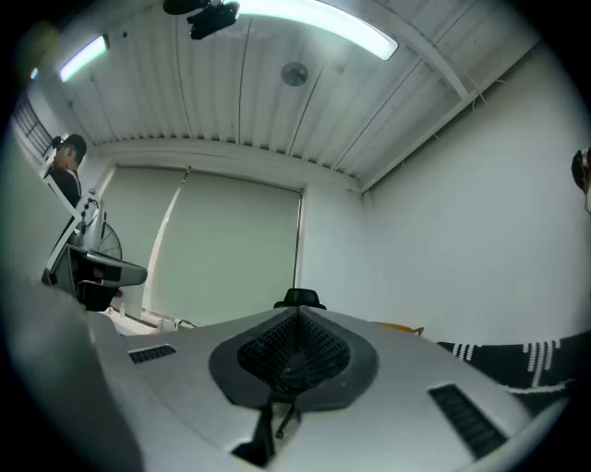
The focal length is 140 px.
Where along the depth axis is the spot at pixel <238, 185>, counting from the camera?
That's 1.99 m.
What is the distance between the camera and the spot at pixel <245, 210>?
Close to 1.91 m.
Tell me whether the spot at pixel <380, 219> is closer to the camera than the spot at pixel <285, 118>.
no
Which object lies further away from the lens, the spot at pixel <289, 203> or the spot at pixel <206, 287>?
I'd go with the spot at pixel <289, 203>.
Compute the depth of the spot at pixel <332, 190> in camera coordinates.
Looks like 2.23 m.
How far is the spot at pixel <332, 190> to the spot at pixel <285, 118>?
I get 1.30 m.
